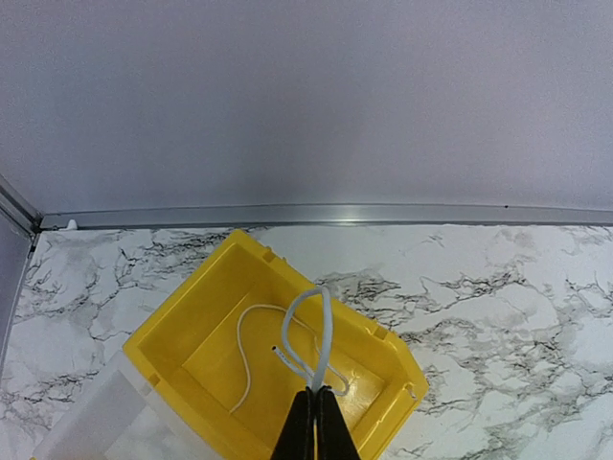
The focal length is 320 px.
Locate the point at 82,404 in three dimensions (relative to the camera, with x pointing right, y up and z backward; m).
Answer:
(-0.155, -0.114, -0.160)

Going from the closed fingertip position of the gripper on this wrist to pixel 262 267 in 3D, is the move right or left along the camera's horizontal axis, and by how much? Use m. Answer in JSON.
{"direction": "left", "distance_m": 0.035}

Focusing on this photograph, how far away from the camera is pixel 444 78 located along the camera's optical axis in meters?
0.203

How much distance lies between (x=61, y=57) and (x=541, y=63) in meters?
0.363

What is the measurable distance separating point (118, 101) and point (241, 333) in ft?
0.719

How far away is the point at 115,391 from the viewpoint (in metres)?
0.177

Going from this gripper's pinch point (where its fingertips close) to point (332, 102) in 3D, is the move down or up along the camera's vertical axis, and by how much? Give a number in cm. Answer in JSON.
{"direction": "up", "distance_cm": 15.4}

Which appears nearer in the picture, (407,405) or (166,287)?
(407,405)

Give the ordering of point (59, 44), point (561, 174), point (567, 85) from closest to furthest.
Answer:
point (59, 44), point (567, 85), point (561, 174)

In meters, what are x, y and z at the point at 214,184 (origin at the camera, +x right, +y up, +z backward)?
(-0.098, 0.052, -0.310)

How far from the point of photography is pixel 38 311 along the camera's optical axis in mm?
270

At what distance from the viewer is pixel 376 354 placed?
0.683 feet

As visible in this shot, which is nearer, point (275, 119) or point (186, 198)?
point (275, 119)

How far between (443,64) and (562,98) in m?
0.121

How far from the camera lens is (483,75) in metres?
0.197

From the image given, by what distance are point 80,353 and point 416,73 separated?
0.385 metres

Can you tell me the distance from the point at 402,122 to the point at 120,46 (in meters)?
0.223

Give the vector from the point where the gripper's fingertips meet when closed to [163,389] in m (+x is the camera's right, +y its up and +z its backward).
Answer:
(-0.092, -0.041, -0.076)

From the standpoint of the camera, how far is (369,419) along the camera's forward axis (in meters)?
0.207

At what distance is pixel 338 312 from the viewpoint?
0.198m

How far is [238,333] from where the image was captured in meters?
0.259

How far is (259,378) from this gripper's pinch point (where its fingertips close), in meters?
0.169

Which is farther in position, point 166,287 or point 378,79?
point 166,287

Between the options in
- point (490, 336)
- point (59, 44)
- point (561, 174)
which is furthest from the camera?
point (561, 174)

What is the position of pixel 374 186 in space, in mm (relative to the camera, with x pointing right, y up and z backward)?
(62, 50, -315)

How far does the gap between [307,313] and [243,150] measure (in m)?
0.149

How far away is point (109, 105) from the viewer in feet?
0.705
